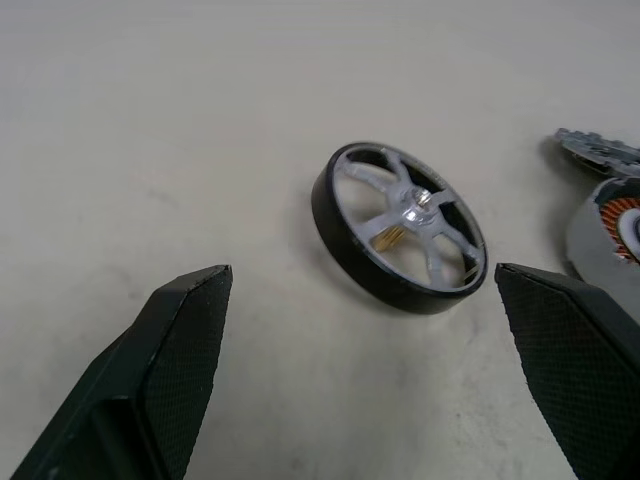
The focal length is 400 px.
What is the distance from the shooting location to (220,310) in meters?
0.093

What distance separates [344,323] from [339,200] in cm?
4.5

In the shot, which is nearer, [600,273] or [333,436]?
[333,436]

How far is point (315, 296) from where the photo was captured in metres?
0.147

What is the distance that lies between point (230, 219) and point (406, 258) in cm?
7.5

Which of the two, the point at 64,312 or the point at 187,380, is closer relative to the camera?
the point at 187,380

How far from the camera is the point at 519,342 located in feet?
0.301

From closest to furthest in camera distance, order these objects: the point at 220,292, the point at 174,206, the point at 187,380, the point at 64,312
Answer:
the point at 187,380
the point at 220,292
the point at 64,312
the point at 174,206

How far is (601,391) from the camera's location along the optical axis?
63 millimetres

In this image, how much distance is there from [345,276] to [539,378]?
0.084 m

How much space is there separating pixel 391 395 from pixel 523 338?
56 millimetres

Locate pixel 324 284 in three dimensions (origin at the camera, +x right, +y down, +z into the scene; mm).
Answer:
(2, 15, 151)

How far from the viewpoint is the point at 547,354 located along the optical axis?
78 millimetres

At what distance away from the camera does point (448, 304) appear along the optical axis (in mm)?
144

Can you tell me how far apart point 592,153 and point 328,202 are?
18.1 cm

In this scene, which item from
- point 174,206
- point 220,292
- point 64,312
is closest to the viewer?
point 220,292

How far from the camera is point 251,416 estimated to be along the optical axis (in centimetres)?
11.5

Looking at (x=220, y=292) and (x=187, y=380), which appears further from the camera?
(x=220, y=292)

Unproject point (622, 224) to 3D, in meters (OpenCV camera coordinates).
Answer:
(0.147, -0.010, 0.187)

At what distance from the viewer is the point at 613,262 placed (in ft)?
0.562

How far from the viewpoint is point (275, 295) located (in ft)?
0.467

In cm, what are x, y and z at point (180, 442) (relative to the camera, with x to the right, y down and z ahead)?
(-2.4, 3.5, 6.8)
